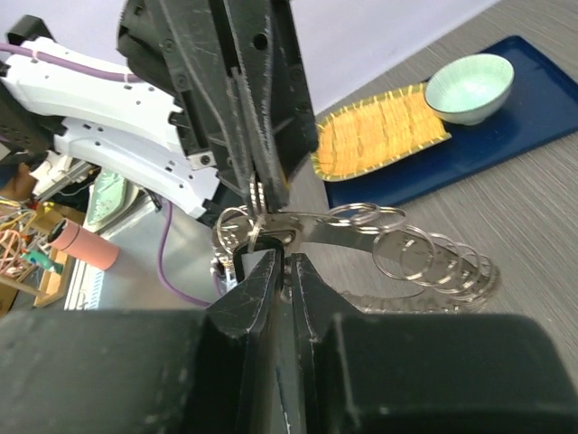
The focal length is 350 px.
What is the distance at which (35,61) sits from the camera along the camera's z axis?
1.091 feet

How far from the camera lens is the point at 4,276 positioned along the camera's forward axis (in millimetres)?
2419

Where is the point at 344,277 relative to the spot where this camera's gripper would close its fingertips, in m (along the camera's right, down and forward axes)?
(0.077, 0.065, 0.337)

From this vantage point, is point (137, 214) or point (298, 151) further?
point (137, 214)

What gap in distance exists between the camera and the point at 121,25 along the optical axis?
239mm

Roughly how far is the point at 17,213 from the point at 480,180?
3135mm

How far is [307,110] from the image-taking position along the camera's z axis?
201mm

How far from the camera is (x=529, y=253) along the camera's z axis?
0.384m

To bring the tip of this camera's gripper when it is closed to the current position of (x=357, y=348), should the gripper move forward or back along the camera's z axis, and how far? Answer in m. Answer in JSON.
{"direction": "back", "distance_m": 0.112}

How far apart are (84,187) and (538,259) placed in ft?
4.747

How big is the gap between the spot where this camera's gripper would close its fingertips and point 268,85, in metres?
0.076

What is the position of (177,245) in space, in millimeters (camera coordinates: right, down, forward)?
(-230, 59, 720)

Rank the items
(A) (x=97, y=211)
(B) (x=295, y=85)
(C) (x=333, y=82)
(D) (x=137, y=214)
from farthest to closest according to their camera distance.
(A) (x=97, y=211), (D) (x=137, y=214), (C) (x=333, y=82), (B) (x=295, y=85)

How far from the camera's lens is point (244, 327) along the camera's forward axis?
7.1 cm

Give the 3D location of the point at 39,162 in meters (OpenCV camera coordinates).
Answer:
(-0.868, -0.188, 1.210)

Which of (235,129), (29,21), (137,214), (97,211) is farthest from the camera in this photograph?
(97,211)

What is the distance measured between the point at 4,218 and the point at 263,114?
129.10 inches

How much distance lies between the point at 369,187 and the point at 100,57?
0.524 m

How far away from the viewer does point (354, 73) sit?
715 millimetres

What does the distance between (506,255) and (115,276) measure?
29.15 inches

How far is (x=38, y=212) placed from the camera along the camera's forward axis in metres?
2.483

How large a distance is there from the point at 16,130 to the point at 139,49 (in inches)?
9.40

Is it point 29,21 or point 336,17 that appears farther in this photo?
point 336,17

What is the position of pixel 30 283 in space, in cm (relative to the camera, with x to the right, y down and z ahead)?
(-197.2, 50.6, 265.2)

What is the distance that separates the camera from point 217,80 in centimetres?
15.8

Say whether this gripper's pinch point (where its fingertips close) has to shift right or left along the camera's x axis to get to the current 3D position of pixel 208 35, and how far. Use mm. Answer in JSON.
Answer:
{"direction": "left", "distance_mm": 35}

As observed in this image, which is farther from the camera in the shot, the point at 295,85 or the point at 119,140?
the point at 119,140
